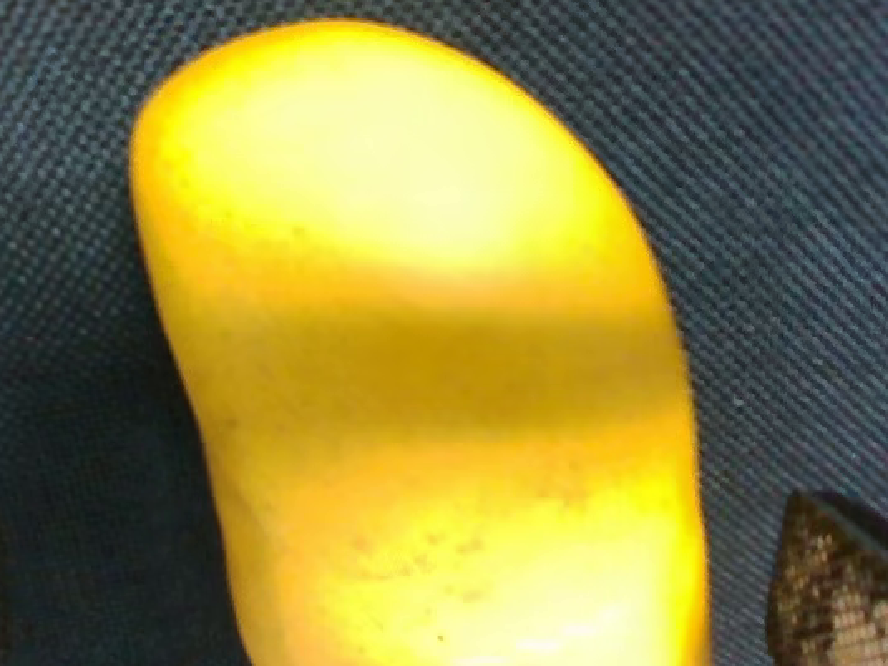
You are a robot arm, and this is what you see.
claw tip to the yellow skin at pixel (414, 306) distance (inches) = 1.5
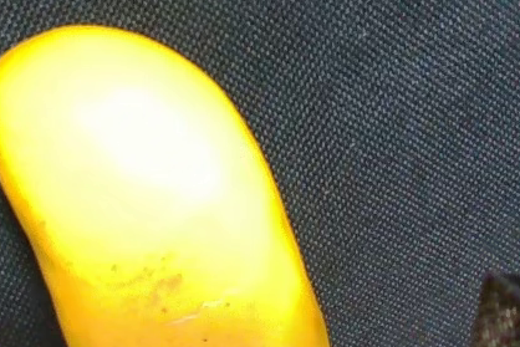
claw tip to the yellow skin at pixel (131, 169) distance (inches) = 1.7
